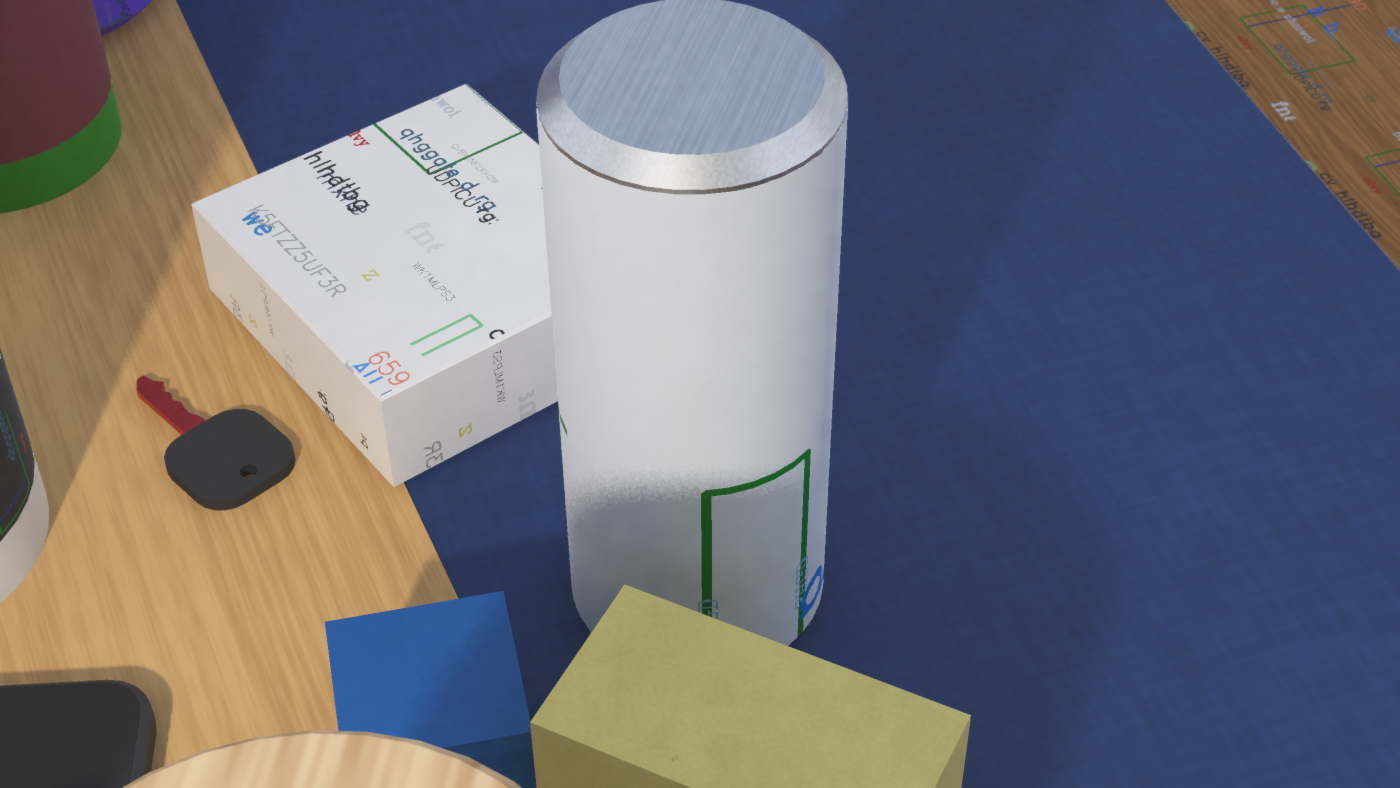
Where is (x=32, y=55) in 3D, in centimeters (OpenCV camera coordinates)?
(-16.3, -8.3, 52.3)

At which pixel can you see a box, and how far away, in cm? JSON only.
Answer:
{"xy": [398, 278], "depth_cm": 48.5}

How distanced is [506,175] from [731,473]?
5.75 inches

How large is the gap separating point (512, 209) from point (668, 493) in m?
0.129

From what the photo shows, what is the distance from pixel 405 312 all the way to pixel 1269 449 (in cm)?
19.7

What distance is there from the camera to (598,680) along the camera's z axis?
14.97 inches

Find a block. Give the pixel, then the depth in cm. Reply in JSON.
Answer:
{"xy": [437, 680], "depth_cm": 39.4}

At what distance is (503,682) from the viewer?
0.394 m

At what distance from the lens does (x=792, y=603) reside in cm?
42.9

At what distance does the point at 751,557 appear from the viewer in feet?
1.347

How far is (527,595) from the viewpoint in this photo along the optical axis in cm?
45.4

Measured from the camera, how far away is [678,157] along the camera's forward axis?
0.345m

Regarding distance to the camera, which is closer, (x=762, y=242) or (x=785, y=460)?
(x=762, y=242)

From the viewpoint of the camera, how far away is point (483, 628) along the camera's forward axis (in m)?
0.403

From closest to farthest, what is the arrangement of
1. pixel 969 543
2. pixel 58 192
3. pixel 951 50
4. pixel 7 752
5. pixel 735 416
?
pixel 735 416 → pixel 7 752 → pixel 969 543 → pixel 58 192 → pixel 951 50

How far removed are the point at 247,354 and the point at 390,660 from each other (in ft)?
0.442

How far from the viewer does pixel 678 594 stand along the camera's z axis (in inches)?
16.34

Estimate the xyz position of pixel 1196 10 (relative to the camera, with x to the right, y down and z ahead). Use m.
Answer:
(0.515, -0.398, 2.218)

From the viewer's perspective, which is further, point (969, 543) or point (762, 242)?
point (969, 543)
